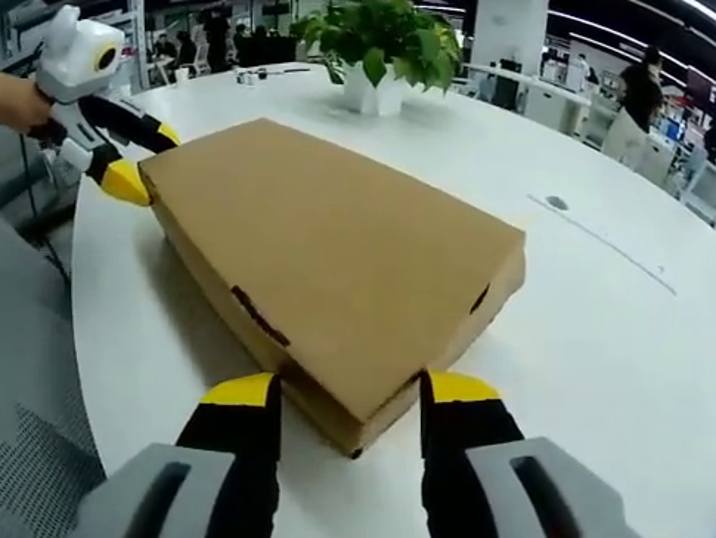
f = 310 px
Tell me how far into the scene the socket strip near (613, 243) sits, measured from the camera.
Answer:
roughly 339 millimetres
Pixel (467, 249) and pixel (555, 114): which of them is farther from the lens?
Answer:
pixel (555, 114)
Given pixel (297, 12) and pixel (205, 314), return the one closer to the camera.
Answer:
pixel (205, 314)
